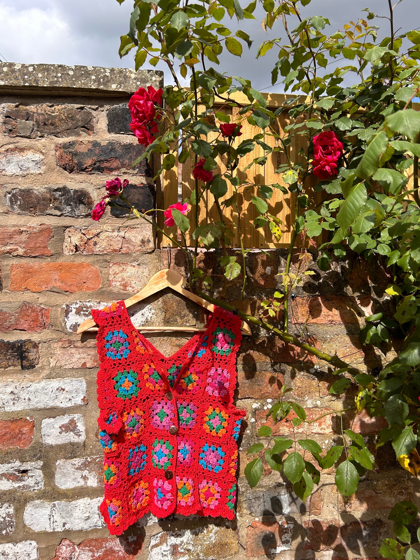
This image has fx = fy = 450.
**Where along the depth axis is the wooden coat hanger @ (158, 286), counting from the camera? Tell me briefly.**
Close to 1.151 meters.

**What's the end-to-end length of the wooden coat hanger @ (158, 286)? Tell me briefly.**
Roughly 0.433 meters.

**how long is the thing, the red brick @ (55, 276)
Tell me briefly.**
close to 0.233 meters

**the depth at the red brick @ (55, 276)? Tell me briefly.**
Depth: 1.166 meters.

**how far away is the red crochet vest @ (167, 420) from the camera in this shot
Tell me briefly.**
Looks like 1.126 meters.

**What's the biggest dimension of the red crochet vest @ (167, 420)? Tell me briefly.**
Approximately 0.550 meters.

**Is the red crochet vest @ (167, 420) small enough across to fit a 0.1 meters opening?**
no

